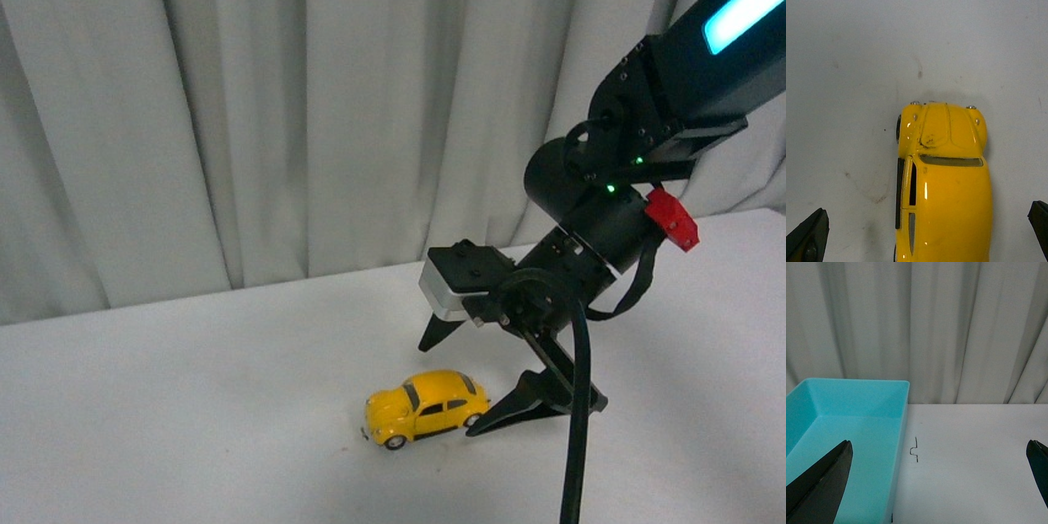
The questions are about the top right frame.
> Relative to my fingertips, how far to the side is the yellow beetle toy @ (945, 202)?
Right: 1.1 cm.
